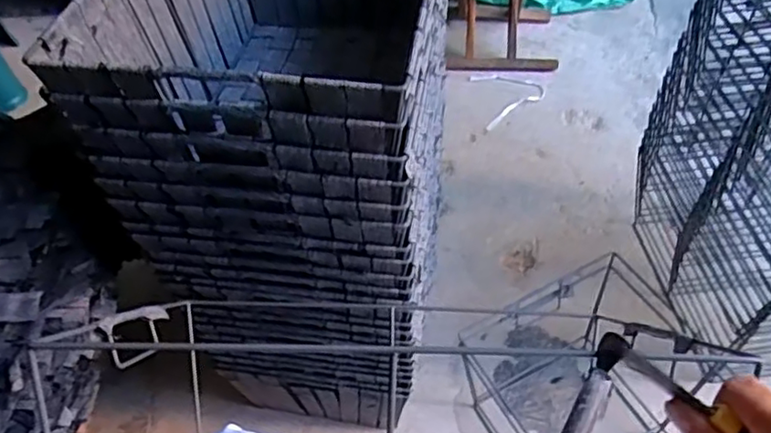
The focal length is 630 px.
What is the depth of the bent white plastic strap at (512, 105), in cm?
143.2
